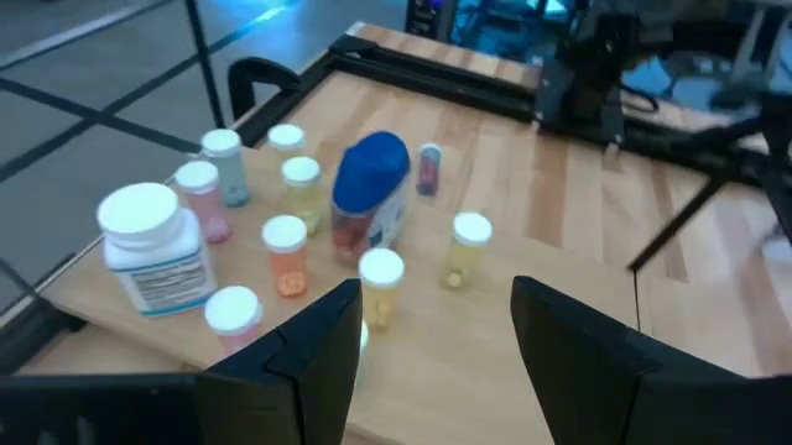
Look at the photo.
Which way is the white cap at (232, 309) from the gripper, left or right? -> The white cap at (232, 309)? left.
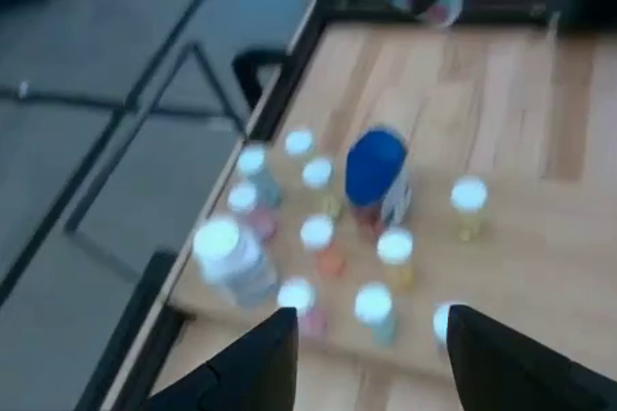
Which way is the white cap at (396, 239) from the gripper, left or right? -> The white cap at (396, 239)? right.
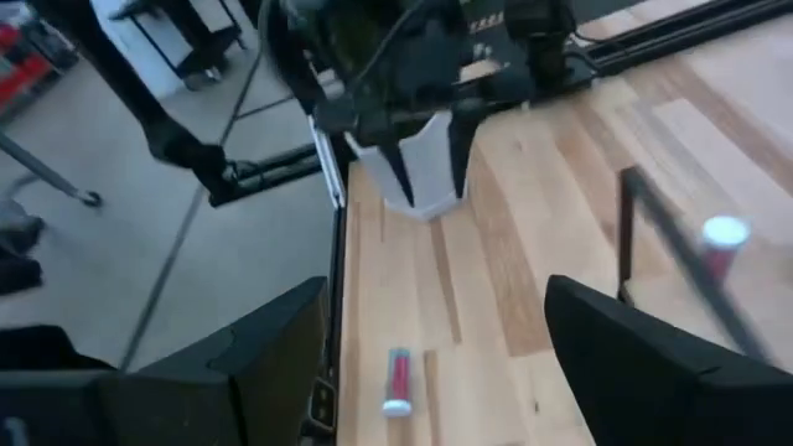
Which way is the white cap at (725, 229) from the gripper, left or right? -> The white cap at (725, 229)? right.
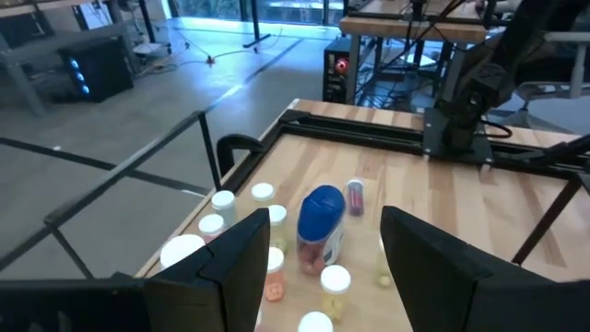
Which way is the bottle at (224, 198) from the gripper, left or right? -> The bottle at (224, 198)? left.
